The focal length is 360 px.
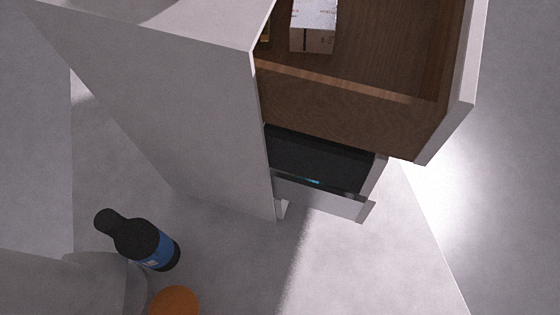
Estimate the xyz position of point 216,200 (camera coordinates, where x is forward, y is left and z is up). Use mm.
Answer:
(678, 119, -80)

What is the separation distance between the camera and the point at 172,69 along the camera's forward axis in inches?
12.70

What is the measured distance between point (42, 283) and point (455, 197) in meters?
1.51

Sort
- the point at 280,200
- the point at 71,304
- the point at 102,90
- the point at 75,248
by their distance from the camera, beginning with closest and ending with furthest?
the point at 102,90
the point at 71,304
the point at 280,200
the point at 75,248

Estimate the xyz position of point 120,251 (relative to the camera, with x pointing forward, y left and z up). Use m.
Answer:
(0.518, 0.227, -0.134)

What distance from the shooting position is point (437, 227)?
1490mm

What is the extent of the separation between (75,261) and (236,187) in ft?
0.83

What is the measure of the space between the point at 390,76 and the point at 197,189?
406mm

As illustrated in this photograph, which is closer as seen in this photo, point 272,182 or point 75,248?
point 272,182

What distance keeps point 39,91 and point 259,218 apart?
5.679 ft

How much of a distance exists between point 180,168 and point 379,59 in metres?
0.34

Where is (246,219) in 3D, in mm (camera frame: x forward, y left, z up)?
(687, 63, -116)

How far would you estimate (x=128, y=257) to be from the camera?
1.721 feet

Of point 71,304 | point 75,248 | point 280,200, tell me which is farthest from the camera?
point 75,248

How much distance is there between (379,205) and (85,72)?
532 millimetres

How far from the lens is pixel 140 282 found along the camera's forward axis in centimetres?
60.9

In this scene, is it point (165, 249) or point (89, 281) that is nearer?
point (89, 281)

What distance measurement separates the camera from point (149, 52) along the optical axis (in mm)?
311

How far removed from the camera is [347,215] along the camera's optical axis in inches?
21.48

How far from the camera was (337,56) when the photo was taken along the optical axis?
0.40m

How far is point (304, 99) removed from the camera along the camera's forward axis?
1.029 ft

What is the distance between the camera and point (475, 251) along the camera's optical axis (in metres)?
1.44
